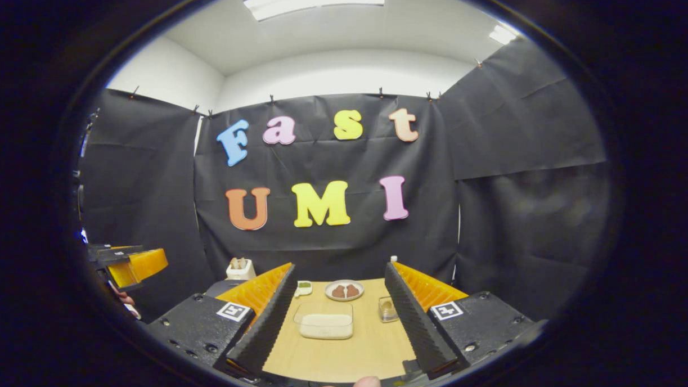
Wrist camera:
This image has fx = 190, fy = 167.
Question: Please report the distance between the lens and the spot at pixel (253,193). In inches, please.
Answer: 42.4

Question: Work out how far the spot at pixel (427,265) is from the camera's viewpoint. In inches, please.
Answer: 42.6

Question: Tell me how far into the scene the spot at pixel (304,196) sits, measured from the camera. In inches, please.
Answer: 45.1

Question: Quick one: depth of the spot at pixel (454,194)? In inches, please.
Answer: 44.1

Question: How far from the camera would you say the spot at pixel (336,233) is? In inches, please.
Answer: 44.4

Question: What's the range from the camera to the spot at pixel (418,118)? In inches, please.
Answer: 48.3

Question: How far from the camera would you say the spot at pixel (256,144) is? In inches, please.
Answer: 43.0

